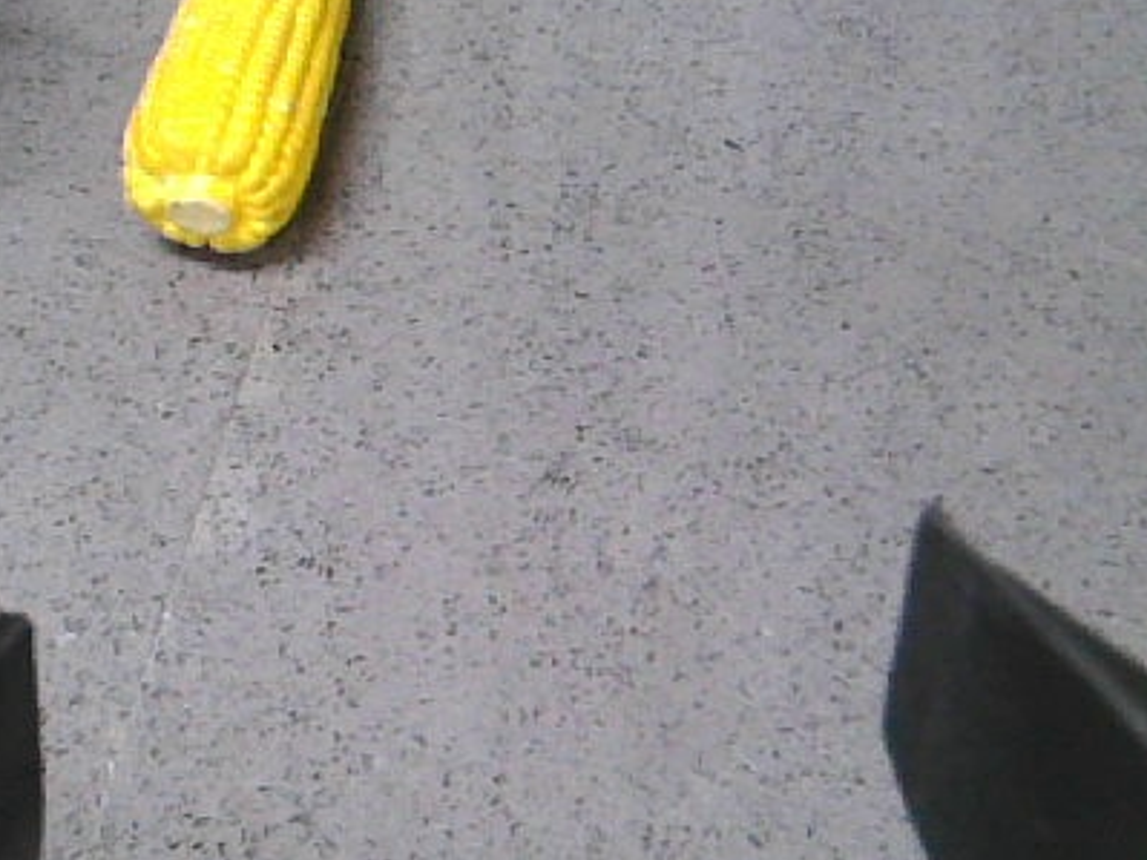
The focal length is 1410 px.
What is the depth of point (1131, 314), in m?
0.38
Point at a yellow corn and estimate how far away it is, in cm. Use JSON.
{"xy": [222, 133], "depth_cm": 36.8}
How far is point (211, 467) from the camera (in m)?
0.35
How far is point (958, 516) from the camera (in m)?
0.34
